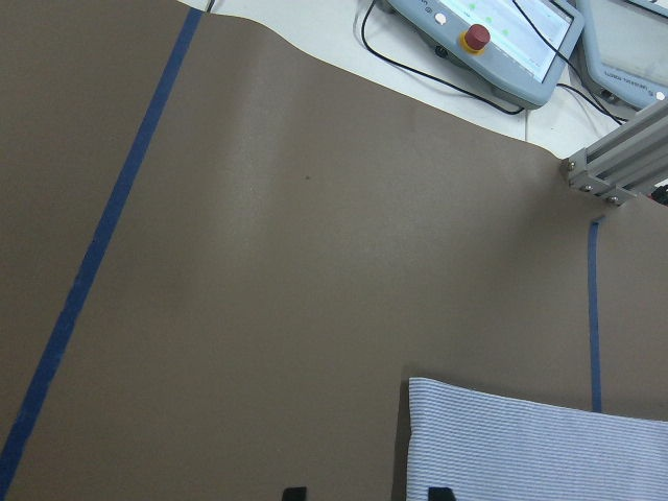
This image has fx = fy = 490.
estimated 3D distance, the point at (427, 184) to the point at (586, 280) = 0.17 m
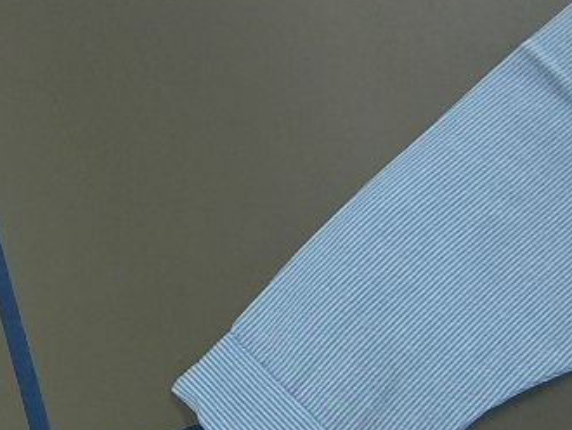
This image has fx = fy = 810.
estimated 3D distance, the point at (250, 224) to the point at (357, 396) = 0.11 m
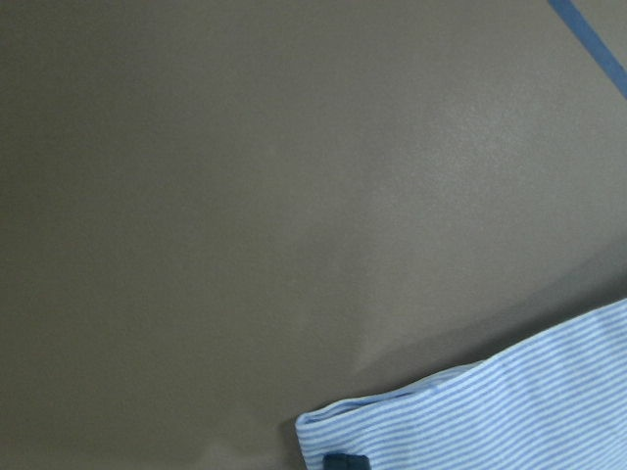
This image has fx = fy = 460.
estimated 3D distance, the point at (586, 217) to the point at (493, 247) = 0.05 m
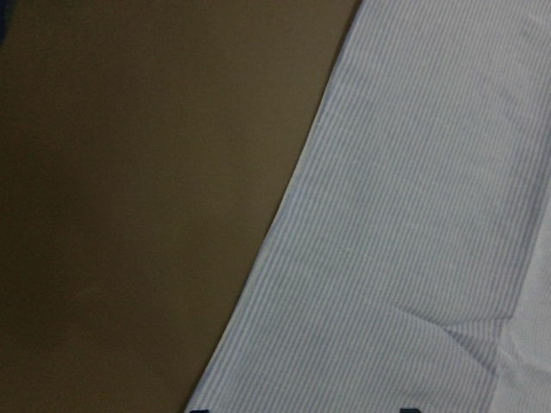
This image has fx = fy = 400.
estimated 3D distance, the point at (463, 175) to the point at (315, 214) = 0.08 m
